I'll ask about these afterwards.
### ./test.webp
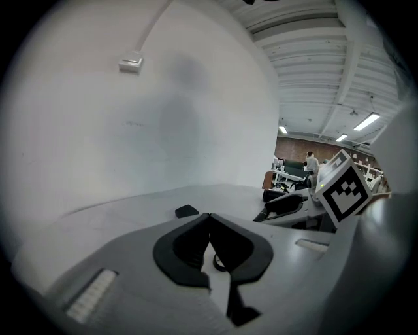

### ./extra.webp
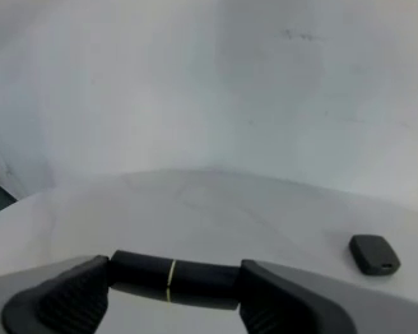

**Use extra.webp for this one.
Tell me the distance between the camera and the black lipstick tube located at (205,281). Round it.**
0.09 m

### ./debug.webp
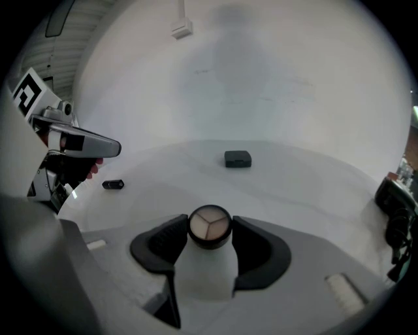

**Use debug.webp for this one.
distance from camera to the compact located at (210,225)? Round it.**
0.10 m

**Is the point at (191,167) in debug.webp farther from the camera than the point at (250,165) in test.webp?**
No

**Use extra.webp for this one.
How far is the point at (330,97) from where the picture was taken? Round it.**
0.37 m

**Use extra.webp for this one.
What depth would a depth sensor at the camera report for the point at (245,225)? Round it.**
0.31 m

